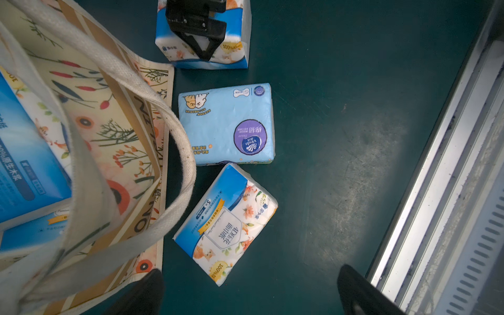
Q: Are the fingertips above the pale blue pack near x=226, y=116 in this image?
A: no
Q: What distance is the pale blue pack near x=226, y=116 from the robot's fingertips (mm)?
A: 193 mm
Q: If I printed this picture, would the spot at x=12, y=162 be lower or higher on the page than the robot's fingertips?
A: higher
